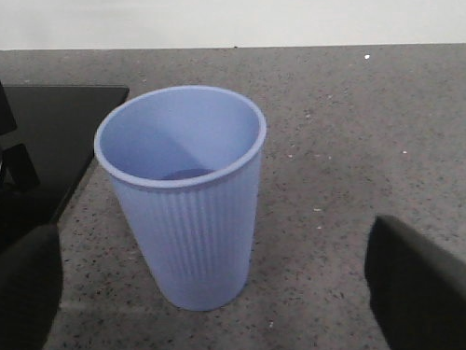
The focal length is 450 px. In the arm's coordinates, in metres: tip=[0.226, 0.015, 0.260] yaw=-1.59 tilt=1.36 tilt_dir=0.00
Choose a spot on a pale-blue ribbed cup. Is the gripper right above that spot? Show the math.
Pale-blue ribbed cup: at (179, 148)
Going straight down, the gripper lands: below the image
Error right in the image ≈ -0.026 m
Error up in the image ≈ 0.141 m
Image right, in the arm's axes = (cos(yaw), sin(yaw)) = (cos(-1.59), sin(-1.59)) = (-0.019, -1.000)
Image up, in the arm's axes = (-sin(yaw), cos(yaw)) = (1.000, -0.019)
Move = error right × image right + error up × image up = -0.026 × (-0.019, -1.000) + 0.141 × (1.000, -0.019) = (0.141, 0.023) m
New position = tip + move = (0.226, 0.015) + (0.141, 0.023) = (0.367, 0.038) m
Length of the move = √(0.141² + 0.023²) = 0.143 m
Lined up (within 0.02 m)? 0.143 ≥ 0.02, so no
